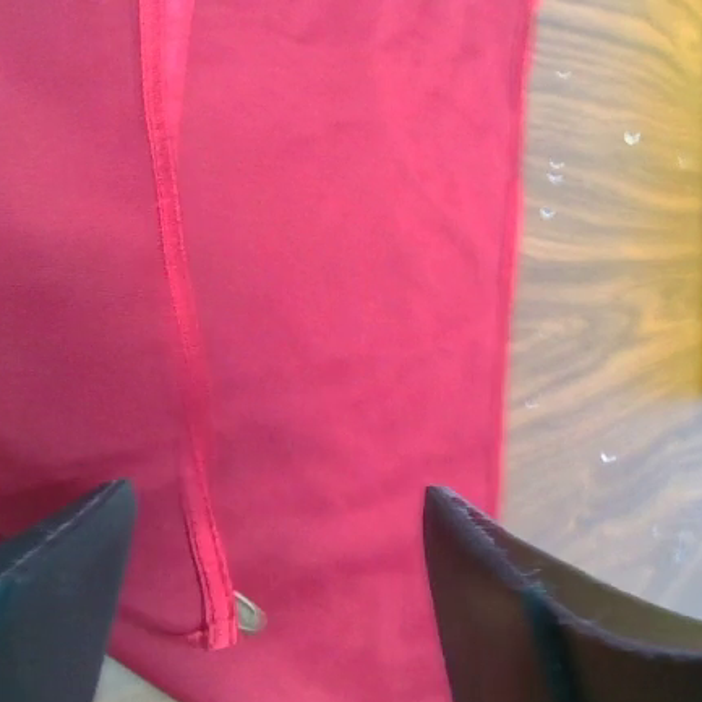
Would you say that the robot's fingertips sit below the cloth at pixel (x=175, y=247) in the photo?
Yes.

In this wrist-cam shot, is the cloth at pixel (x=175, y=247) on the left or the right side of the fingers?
Left.

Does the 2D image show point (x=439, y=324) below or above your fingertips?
Above.

